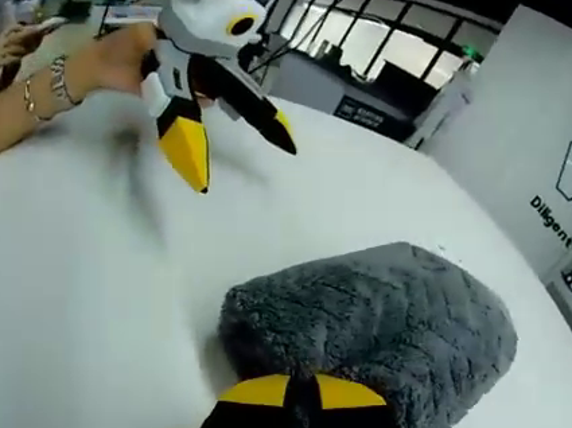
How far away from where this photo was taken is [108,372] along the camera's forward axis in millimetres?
111

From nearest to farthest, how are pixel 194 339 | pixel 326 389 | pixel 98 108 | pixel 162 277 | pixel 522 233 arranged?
pixel 326 389, pixel 194 339, pixel 162 277, pixel 98 108, pixel 522 233

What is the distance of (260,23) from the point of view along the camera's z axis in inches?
7.62

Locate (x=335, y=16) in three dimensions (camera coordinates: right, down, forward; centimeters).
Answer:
(85.9, -367.1, 427.3)

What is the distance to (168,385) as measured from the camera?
122mm

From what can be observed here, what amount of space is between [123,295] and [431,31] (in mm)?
4275

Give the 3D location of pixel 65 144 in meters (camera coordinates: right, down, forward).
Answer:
(-0.232, -0.081, 0.228)

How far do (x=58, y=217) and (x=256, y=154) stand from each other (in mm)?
251

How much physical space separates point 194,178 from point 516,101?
280.9 centimetres

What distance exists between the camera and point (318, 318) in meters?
0.115

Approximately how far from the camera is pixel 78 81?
0.201 m

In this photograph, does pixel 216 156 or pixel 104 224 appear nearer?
pixel 104 224

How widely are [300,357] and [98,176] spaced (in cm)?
22.7

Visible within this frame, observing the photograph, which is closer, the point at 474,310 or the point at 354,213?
the point at 474,310

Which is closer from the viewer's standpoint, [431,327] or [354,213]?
[431,327]

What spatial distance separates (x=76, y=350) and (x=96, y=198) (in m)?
0.129

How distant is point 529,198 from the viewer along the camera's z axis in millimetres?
1773

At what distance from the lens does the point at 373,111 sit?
221.7cm

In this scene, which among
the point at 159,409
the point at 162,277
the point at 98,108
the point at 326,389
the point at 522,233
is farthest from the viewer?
the point at 522,233

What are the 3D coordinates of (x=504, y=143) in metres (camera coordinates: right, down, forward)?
(1.900, -0.689, 1.921)

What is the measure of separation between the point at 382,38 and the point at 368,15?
64.3 centimetres

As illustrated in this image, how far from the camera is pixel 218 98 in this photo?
27.8 centimetres

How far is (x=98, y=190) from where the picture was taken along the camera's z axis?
0.669 feet
